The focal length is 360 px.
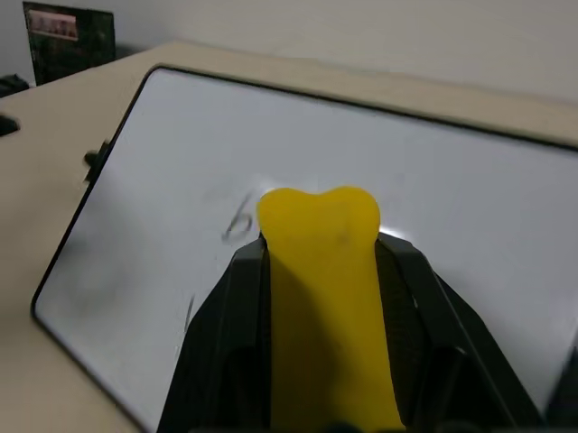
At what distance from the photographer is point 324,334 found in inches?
3.39

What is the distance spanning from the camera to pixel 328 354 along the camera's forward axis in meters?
0.084

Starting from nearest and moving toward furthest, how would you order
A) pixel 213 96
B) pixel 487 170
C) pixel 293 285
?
pixel 293 285 → pixel 487 170 → pixel 213 96

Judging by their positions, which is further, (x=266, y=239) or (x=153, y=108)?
(x=153, y=108)

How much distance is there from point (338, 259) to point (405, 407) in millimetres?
37

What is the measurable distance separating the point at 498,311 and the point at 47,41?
106.4 cm

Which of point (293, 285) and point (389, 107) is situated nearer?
point (293, 285)

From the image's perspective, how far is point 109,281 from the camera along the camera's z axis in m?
0.214

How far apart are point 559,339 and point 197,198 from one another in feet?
0.583

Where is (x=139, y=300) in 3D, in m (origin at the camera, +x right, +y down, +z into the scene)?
(-0.082, 0.048, 0.200)

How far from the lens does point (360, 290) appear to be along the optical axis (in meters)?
0.091

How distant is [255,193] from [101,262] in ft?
0.367

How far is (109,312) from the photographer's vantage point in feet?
0.677

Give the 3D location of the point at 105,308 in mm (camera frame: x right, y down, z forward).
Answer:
(-106, 54, 209)

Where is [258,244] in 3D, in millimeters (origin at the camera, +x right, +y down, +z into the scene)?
(-7, 8, 97)

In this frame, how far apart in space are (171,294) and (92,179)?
11.6 cm

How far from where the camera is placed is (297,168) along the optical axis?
18.5cm

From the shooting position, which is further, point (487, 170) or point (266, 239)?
point (487, 170)

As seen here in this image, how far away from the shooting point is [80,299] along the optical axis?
219 mm

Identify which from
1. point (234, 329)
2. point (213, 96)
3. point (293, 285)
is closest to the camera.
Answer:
point (234, 329)

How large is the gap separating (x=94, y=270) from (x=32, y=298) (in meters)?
0.060

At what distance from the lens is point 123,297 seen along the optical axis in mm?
206

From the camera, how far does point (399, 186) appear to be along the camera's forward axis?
0.163 meters
